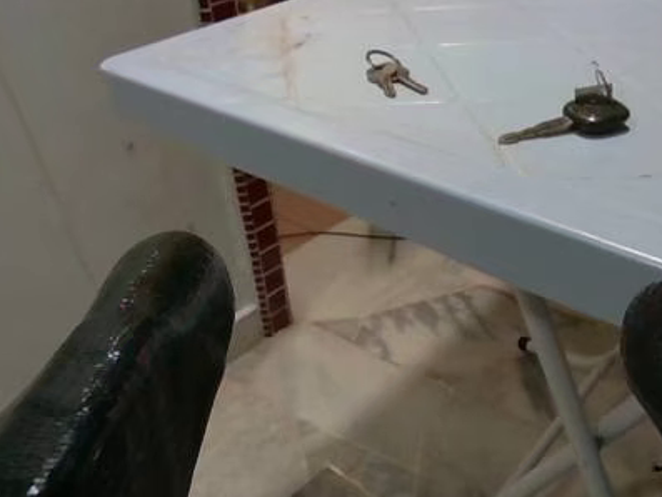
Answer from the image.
what depth is pixel 367,70 at
I need it in cm. A rough figure will do.
51 cm

In the actual world, pixel 487,264 is how far from pixel 367,70, in cm? A rough figure will do.
22 cm

What is the distance between pixel 332,4 and pixel 277,404, measured point to point, in cm? A rough figure will do.
76 cm

Distance between pixel 45,100 and pixel 431,457 please
I need it in cm. A rough figure will do.
78 cm

Along the viewing direction, how far away is pixel 45,100, in cm? A rough figure will do.
96 cm

What's the z-distance of pixel 431,457 from the camera, in cm? A rough figure will do.
110 cm

I'd like the distance from the camera to pixel 529,69. I need it in cm. A rough figure will do.
49 cm

Does pixel 332,4 sit beyond the 30 cm mark from the camera?
Yes

